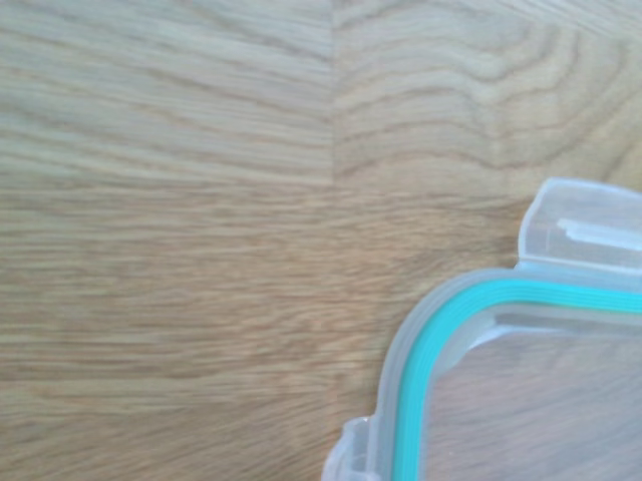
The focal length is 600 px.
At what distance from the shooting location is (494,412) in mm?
168

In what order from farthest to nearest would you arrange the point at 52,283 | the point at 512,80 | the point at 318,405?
the point at 512,80 → the point at 318,405 → the point at 52,283

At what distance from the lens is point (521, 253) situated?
6.77 inches

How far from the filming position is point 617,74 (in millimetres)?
190

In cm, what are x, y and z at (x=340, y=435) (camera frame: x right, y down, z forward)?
(0.3, 4.7, 14.8)

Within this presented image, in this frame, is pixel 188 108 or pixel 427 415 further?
pixel 427 415

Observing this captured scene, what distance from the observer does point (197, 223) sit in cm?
13.4

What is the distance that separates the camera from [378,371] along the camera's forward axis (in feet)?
0.501

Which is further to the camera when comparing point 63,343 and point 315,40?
point 315,40

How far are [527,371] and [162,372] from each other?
0.102 m

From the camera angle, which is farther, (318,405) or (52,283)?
(318,405)

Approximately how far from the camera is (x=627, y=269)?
0.621ft

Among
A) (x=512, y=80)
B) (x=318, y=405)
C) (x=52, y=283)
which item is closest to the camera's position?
(x=52, y=283)

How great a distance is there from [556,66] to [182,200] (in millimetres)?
118

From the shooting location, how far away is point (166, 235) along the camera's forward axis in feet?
0.430

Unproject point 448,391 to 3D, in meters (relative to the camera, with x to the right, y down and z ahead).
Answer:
(0.032, 0.039, 0.161)

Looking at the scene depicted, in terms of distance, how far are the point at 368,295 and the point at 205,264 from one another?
0.139 ft

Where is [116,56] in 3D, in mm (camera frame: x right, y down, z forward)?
(-45, -40, 128)

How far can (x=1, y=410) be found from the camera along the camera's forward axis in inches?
4.63

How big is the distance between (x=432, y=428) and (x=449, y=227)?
53mm

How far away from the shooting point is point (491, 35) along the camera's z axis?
0.555 ft

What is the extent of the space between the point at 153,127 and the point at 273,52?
0.034 m

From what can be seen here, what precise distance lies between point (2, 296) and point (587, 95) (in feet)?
0.544
